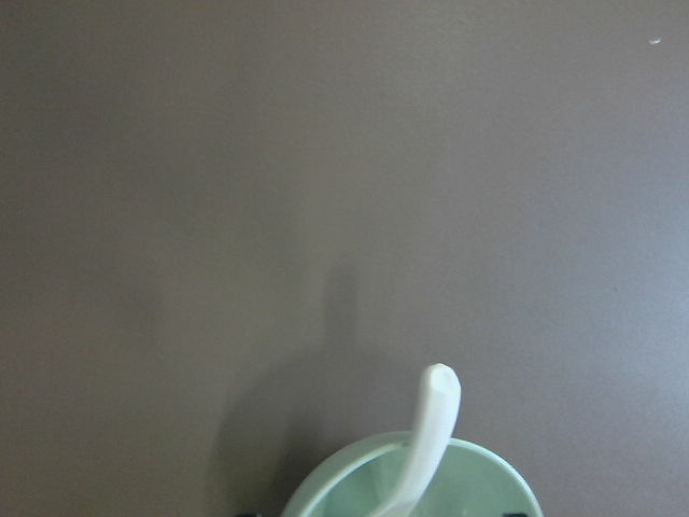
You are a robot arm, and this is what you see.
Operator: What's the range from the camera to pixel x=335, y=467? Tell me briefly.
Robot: About 227 mm from the camera.
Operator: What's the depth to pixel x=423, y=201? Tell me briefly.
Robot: The depth is 280 mm.
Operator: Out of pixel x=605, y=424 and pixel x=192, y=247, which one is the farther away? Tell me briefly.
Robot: My answer is pixel x=605, y=424.
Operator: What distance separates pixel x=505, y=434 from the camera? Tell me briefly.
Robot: That's 292 mm.
